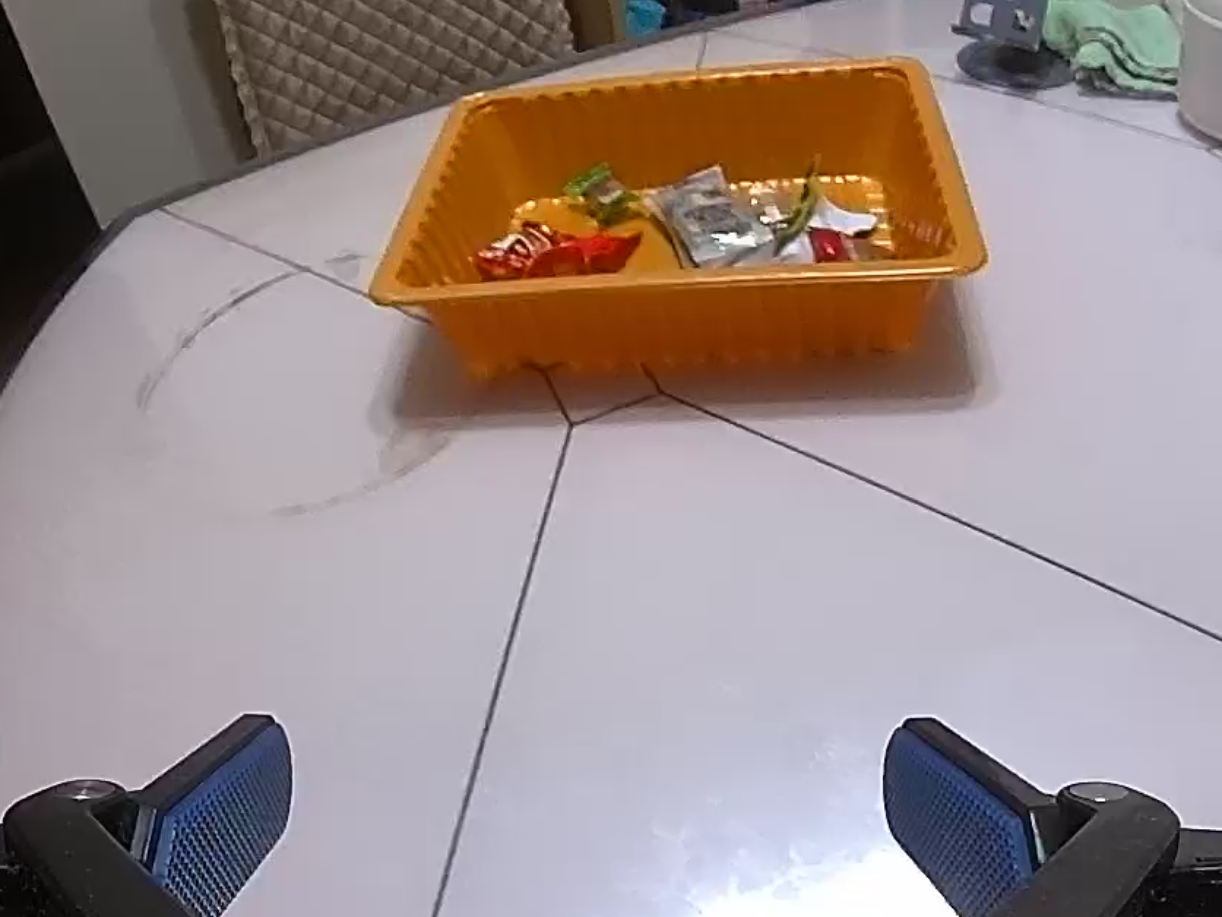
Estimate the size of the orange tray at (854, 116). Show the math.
Physical size ≈ 27.7 cm
Edges: (391, 238), (969, 200)
Apparent size = √((969 - 391)² + (238 - 200)²) = 579 px
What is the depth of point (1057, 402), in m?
0.47
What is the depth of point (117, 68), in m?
1.43
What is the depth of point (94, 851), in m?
0.08
